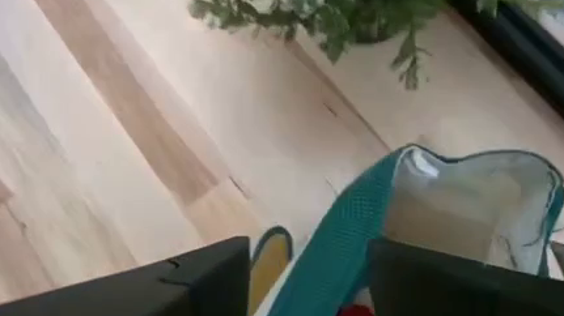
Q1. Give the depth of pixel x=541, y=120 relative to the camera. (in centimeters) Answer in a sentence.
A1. Looking through the camera, pixel x=541, y=120 is about 27.4 centimeters away.

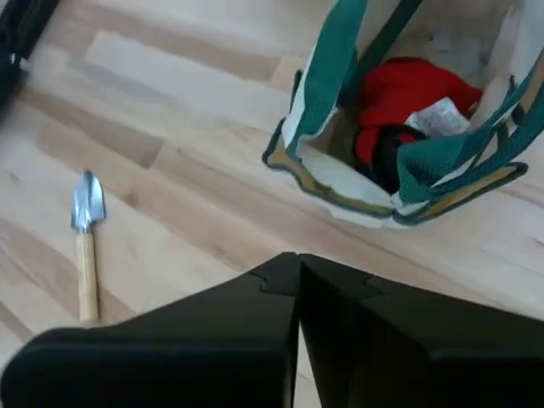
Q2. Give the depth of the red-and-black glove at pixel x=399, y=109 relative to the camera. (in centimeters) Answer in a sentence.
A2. Looking through the camera, the red-and-black glove at pixel x=399, y=109 is about 24.1 centimeters away.

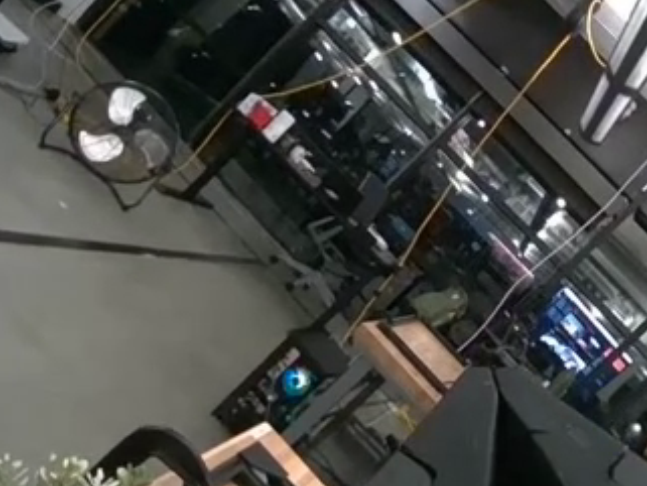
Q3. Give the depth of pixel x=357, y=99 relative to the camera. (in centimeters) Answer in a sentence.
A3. Looking through the camera, pixel x=357, y=99 is about 455.9 centimeters away.

